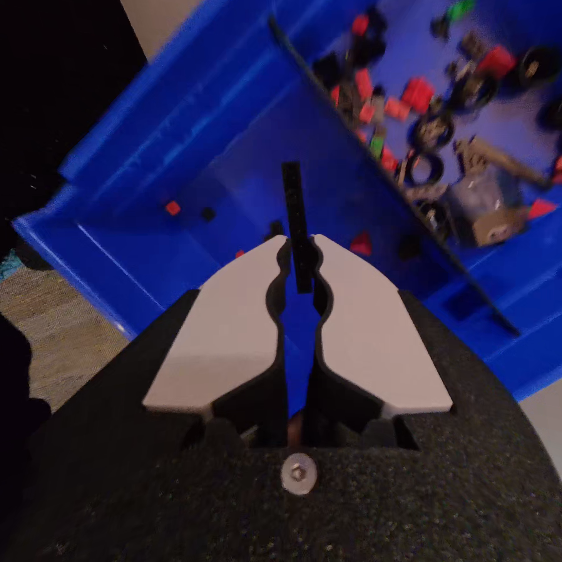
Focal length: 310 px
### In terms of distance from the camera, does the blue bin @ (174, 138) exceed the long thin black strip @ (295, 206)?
Yes.

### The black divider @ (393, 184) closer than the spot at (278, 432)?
Yes.

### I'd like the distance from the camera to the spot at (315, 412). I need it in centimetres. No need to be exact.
18 centimetres.

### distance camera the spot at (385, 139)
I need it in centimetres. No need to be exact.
20 centimetres.

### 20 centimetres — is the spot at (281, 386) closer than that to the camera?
Yes.

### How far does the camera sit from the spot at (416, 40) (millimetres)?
181 millimetres.

